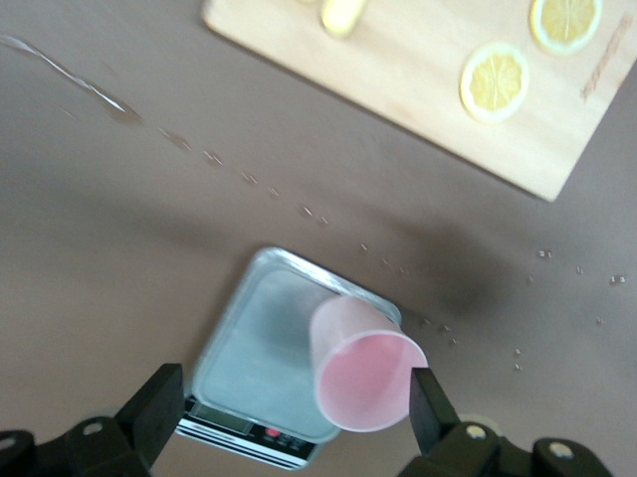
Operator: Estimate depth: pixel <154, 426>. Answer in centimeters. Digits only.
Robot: 12.7
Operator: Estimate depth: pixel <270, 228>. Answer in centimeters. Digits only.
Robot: 33.5
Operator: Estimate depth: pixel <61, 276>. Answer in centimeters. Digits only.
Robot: 32.1
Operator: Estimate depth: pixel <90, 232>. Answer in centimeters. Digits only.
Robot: 31.5
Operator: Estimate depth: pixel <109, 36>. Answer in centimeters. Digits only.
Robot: 28.0
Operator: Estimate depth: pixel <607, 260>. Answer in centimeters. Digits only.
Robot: 39.1
